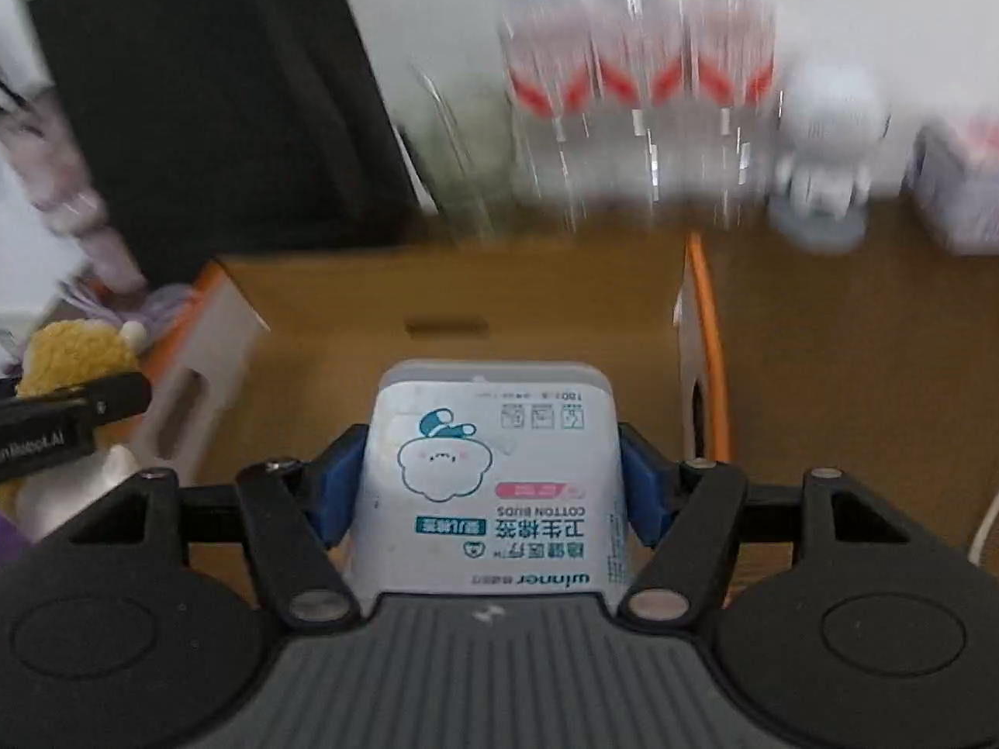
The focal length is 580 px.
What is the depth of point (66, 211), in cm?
43.7
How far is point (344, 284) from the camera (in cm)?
36.5
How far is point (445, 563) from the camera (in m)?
0.101
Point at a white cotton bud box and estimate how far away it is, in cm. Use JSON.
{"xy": [490, 471], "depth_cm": 11.2}
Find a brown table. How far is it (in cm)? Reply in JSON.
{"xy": [878, 331], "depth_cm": 31.6}
